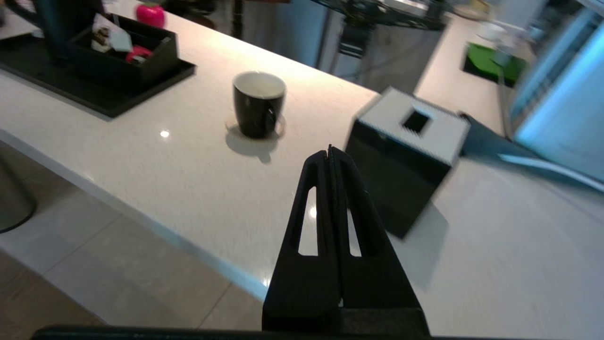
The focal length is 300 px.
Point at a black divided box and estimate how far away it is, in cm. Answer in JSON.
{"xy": [407, 135], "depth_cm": 33.5}
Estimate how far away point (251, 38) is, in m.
1.83
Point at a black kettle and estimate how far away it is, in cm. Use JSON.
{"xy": [62, 17], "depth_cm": 59.1}
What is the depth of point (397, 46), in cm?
165.2
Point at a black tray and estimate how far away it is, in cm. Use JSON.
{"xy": [26, 60], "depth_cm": 62.1}
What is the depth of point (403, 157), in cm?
33.9
